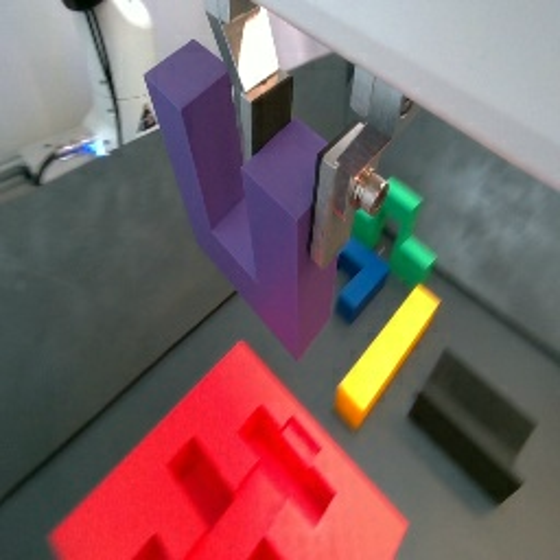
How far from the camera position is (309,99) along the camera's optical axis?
0.631 metres

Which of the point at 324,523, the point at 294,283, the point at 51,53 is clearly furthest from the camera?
the point at 51,53

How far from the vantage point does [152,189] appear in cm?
45.1

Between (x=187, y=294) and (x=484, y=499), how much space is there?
1.364 feet

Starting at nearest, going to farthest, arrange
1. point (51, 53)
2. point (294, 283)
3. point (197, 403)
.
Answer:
point (294, 283) < point (197, 403) < point (51, 53)

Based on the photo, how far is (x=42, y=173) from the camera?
0.627 m

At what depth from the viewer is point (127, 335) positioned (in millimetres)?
432

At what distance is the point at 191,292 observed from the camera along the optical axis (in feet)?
1.594

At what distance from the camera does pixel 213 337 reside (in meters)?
0.488

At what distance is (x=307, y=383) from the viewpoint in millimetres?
459

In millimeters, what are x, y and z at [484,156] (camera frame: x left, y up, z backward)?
(-357, 160, -574)

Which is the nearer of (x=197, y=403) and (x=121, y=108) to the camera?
(x=197, y=403)

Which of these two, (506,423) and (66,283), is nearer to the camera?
(66,283)

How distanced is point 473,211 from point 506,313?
0.137 metres

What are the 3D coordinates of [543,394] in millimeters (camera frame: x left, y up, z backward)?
(-379, -119, -477)

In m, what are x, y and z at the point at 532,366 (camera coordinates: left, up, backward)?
(-0.384, -0.093, -0.502)

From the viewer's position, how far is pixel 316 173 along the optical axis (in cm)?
11.6

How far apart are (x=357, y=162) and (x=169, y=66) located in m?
0.107

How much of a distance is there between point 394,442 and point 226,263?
317 mm

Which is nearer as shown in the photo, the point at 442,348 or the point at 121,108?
the point at 442,348

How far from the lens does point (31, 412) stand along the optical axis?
370 mm

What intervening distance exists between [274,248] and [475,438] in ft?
1.166

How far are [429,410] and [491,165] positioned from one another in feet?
1.161
